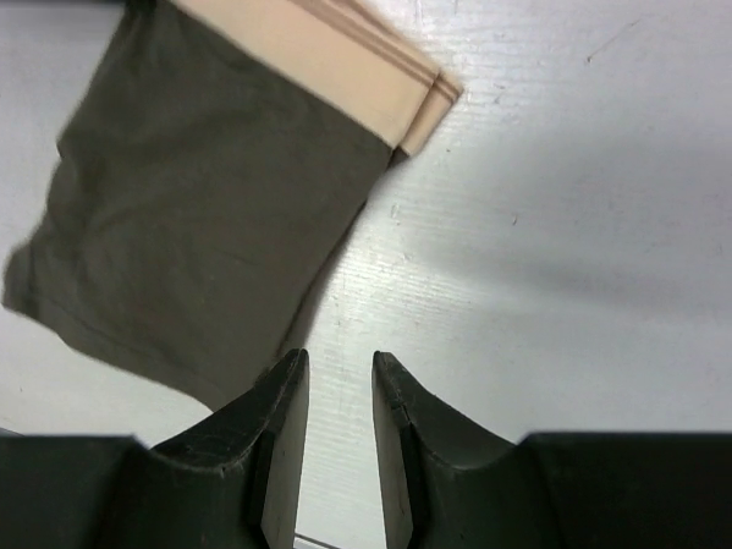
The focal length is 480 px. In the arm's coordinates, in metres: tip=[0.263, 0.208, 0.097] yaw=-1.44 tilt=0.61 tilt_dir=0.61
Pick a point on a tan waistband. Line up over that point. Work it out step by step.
Tan waistband: pixel (336, 48)
Where the gripper would land: (395, 268)
Gap right in the picture ≈ -0.030 m
Gap up in the picture ≈ 0.099 m
Picture right, in the arm's axes = (cos(yaw), sin(yaw)) = (cos(-1.44), sin(-1.44)) = (0.130, -0.991)
Picture up, in the arm's axes = (-sin(yaw), cos(yaw)) = (0.991, 0.130)
Move = gap right · picture right + gap up · picture up = -0.030 · (0.130, -0.991) + 0.099 · (0.991, 0.130) = (0.094, 0.043) m
New position = tip + move = (0.263, 0.208) + (0.094, 0.043) = (0.357, 0.251) m
Distance to move = √(0.094² + 0.043²) = 0.103 m
Already lined up (within 0.02 m)? 0.103 ≥ 0.02, so no
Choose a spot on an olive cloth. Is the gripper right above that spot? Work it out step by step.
Olive cloth: pixel (230, 137)
Where the gripper would land: (395, 268)
Gap right in the picture ≈ -0.084 m
Gap up in the picture ≈ 0.060 m
Picture right, in the arm's axes = (cos(yaw), sin(yaw)) = (cos(-1.44), sin(-1.44)) = (0.130, -0.991)
Picture up, in the arm's axes = (-sin(yaw), cos(yaw)) = (0.991, 0.130)
Move = gap right · picture right + gap up · picture up = -0.084 · (0.130, -0.991) + 0.060 · (0.991, 0.130) = (0.049, 0.091) m
New position = tip + move = (0.263, 0.208) + (0.049, 0.091) = (0.312, 0.299) m
Distance to move = √(0.049² + 0.091²) = 0.103 m
Lined up (within 0.02 m)? 0.103 ≥ 0.02, so no
